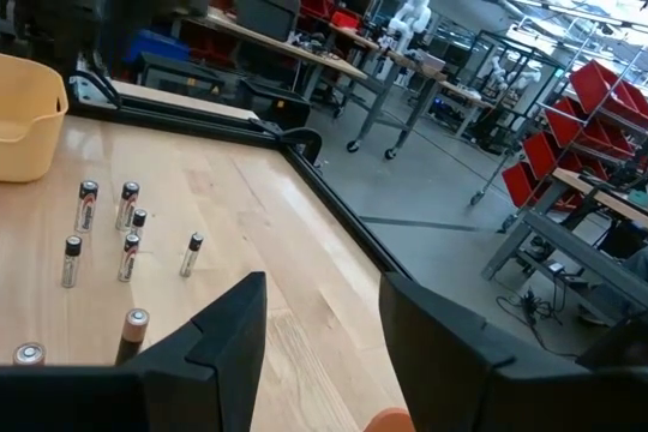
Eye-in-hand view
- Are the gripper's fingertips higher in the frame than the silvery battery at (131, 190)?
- No.
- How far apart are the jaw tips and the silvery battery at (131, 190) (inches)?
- It's 10.5 inches.
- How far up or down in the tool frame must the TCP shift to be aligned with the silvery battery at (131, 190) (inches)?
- Go 1.5 inches down.
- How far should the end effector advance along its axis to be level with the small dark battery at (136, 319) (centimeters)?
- About 9.4 centimeters along the axis.
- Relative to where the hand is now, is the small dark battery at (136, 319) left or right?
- That's left.
